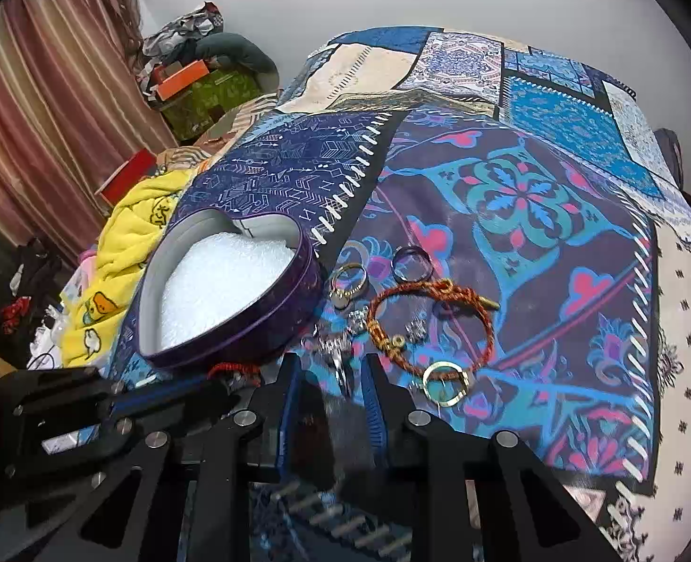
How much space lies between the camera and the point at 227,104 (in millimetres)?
1278

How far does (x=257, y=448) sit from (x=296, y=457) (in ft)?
0.167

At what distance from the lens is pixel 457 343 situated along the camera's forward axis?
0.127m

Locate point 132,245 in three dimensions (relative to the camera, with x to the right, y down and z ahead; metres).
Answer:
(-0.343, -0.061, 0.380)

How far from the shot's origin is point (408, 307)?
0.467 feet

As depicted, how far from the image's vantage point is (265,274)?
0.136 m

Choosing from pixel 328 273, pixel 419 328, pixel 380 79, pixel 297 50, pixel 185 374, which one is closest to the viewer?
pixel 185 374

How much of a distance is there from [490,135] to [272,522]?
0.862 ft

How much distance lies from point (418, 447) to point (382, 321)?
0.077 metres

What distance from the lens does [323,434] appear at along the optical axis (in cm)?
11.1

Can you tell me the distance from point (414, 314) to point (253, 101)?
110.2cm

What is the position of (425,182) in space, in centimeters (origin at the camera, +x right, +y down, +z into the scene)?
(4.9, -6.0, 16.5)

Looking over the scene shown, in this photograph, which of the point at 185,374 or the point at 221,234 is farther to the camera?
the point at 221,234

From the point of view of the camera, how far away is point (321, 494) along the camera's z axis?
9.3cm

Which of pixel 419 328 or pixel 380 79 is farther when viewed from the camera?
pixel 380 79

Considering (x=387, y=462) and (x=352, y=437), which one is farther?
(x=352, y=437)

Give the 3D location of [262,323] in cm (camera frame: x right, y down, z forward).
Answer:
(-3.5, 1.8, 11.8)

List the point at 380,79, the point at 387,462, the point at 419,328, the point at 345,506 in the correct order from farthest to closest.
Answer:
the point at 380,79
the point at 419,328
the point at 345,506
the point at 387,462

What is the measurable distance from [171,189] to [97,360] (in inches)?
12.36

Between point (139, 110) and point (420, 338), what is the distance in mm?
1966

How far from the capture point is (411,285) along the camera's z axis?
0.473 ft

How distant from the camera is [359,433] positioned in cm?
10.9

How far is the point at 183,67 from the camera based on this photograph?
1.017 m
